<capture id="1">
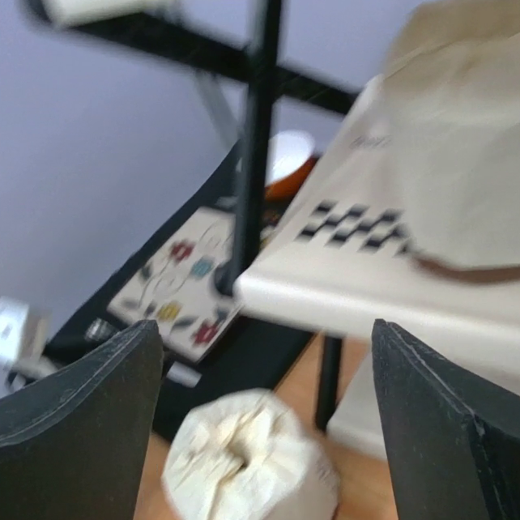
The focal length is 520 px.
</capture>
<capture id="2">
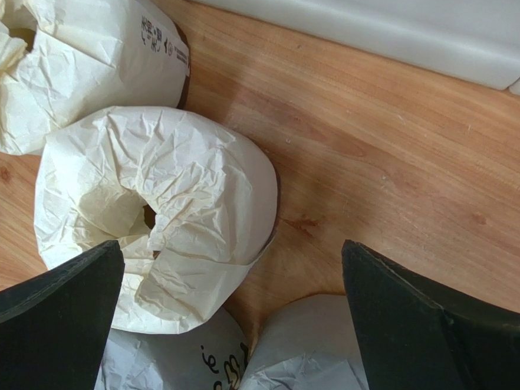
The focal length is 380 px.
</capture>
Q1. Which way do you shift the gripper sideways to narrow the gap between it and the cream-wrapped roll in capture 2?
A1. left

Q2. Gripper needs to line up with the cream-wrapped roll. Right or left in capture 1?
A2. right

